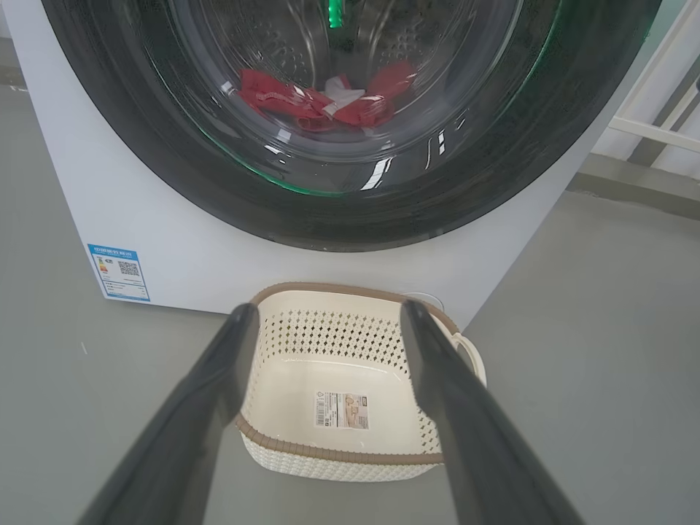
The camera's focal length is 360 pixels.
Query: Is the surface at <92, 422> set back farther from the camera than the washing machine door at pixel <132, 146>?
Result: yes
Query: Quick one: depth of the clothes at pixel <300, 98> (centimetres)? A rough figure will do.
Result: 41cm
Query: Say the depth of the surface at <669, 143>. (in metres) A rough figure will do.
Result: 1.28m
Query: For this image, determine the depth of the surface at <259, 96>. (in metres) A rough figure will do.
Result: 0.39m
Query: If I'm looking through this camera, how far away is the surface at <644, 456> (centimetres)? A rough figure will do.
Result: 58cm
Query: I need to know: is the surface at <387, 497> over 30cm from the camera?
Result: yes
